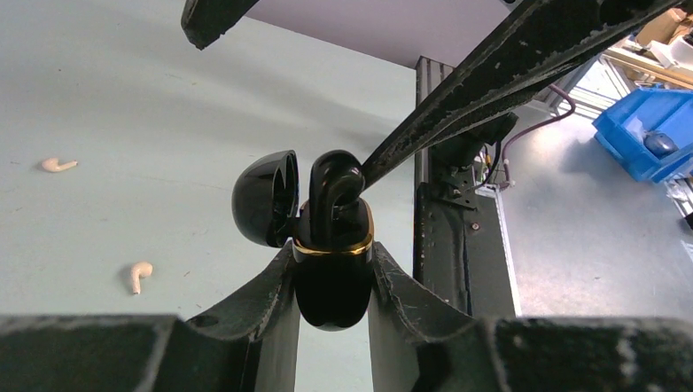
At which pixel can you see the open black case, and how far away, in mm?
(333, 285), 102 mm

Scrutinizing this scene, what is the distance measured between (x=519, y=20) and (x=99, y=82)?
0.598 metres

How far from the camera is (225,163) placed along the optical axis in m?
0.490

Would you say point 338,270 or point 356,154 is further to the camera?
point 356,154

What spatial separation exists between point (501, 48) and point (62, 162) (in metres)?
0.496

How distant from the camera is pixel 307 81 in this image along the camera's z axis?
25.87 inches

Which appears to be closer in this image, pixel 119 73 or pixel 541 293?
pixel 541 293

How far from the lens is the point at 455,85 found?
9.4 centimetres

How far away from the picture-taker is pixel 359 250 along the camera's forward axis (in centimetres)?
10.1

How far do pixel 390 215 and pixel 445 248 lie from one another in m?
0.082

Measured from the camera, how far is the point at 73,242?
1.222ft

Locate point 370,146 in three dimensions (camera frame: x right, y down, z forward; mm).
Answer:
(37, -75, 589)

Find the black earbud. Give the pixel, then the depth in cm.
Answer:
(335, 178), 9.8 cm

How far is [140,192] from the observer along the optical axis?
0.430 m

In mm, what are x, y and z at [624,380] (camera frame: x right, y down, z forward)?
(22, 15, 31)

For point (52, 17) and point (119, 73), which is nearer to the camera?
point (119, 73)

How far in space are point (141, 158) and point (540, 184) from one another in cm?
59.7

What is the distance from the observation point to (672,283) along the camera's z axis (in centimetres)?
56.2

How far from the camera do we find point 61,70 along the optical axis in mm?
521
